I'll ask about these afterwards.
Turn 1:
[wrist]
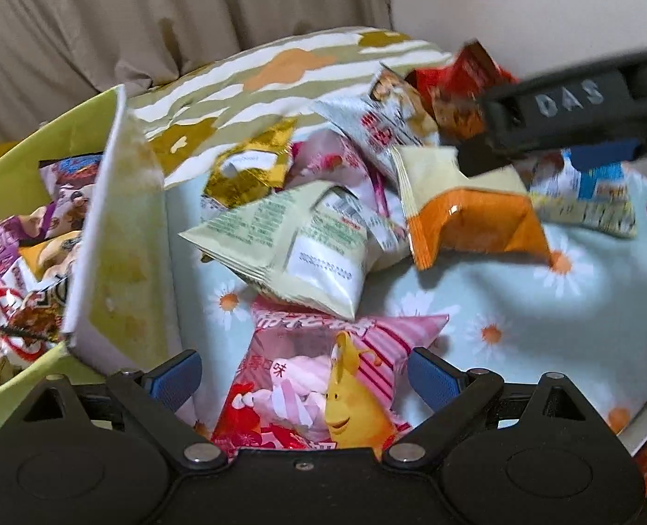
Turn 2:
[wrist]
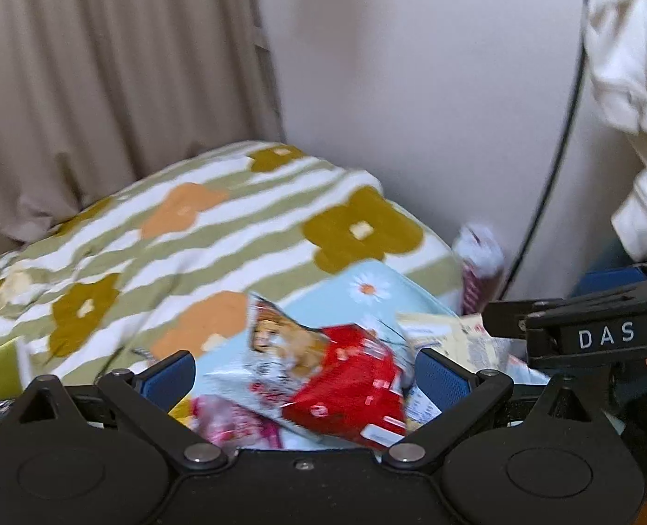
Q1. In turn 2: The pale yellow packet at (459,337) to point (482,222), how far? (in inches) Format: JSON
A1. {"estimate_in": 27.7}

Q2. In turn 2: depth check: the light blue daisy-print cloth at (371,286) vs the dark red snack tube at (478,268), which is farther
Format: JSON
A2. {"estimate": "dark red snack tube"}

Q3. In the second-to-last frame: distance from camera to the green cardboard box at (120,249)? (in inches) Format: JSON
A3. {"estimate_in": 6.0}

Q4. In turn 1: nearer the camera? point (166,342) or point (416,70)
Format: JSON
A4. {"estimate": "point (166,342)"}

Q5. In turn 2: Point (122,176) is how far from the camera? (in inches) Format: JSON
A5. {"estimate_in": 45.1}

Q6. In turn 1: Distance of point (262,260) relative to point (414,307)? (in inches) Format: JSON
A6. {"estimate_in": 4.1}

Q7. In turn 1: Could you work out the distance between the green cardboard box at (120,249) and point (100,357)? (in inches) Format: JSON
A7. {"estimate_in": 2.6}

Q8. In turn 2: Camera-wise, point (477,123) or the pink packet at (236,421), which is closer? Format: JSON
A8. {"estimate": "pink packet at (236,421)"}

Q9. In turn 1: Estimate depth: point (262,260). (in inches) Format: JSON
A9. {"estimate_in": 6.8}

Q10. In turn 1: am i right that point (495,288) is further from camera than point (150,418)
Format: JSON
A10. {"estimate": true}

